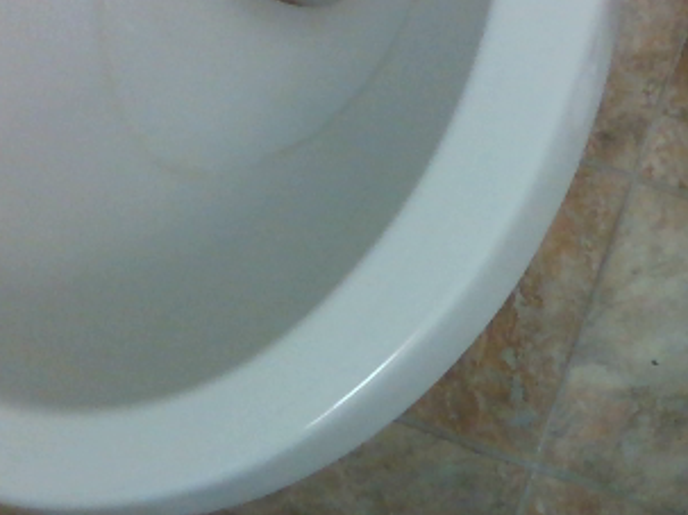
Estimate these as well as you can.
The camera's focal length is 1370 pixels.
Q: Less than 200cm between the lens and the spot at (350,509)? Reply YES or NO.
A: YES
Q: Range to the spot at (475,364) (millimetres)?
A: Approx. 852mm
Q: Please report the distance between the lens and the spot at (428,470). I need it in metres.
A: Approx. 0.852m
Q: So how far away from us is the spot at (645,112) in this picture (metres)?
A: Approx. 0.853m
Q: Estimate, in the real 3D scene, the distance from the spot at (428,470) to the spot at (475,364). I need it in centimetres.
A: Approx. 7.3cm
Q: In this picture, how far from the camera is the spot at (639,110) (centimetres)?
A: Approx. 85.4cm
